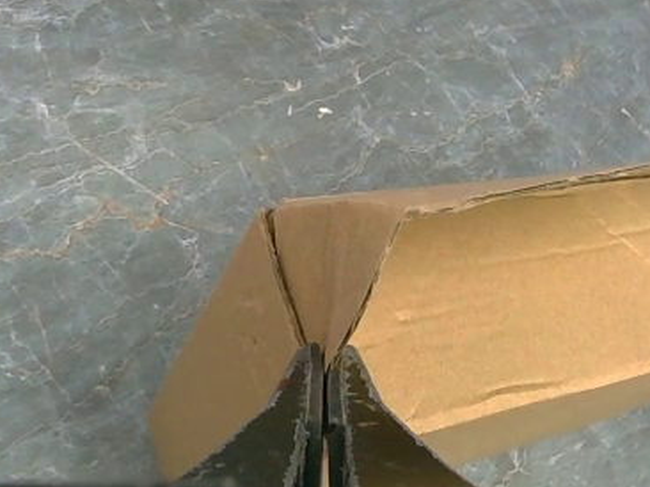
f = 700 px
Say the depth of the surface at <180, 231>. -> About 36 centimeters.
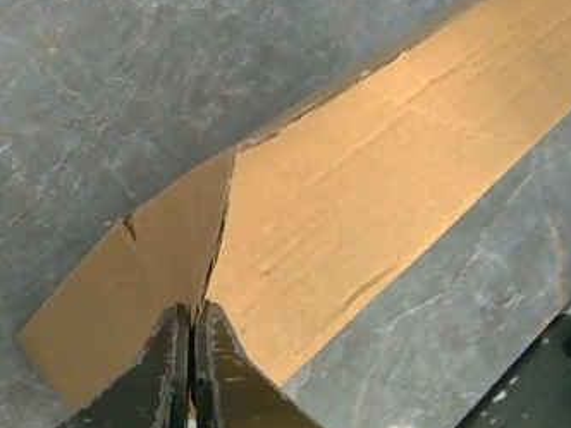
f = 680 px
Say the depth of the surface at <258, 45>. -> About 46 centimeters.
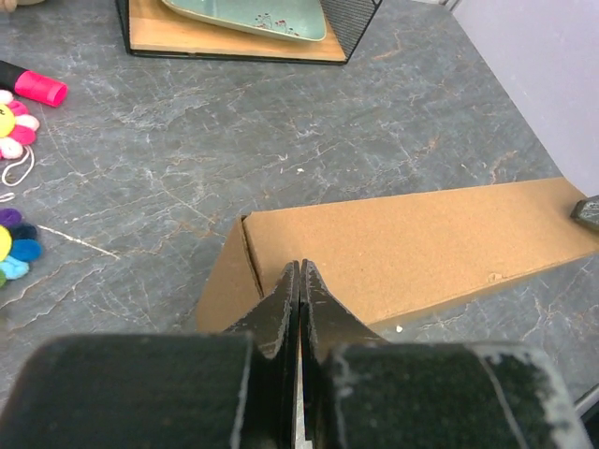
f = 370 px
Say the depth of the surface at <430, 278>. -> About 17 centimeters.
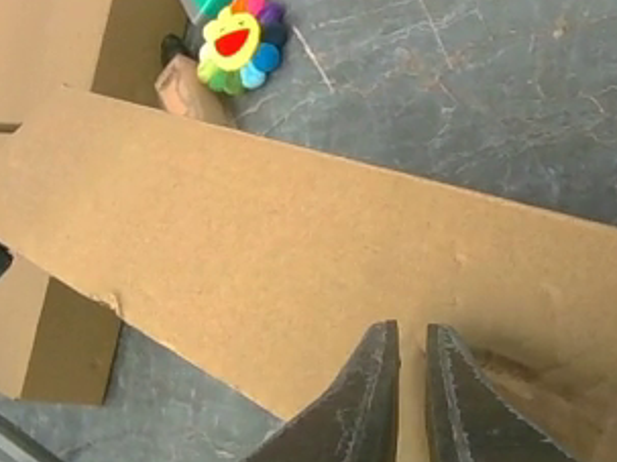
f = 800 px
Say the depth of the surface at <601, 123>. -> About 34 centimeters.
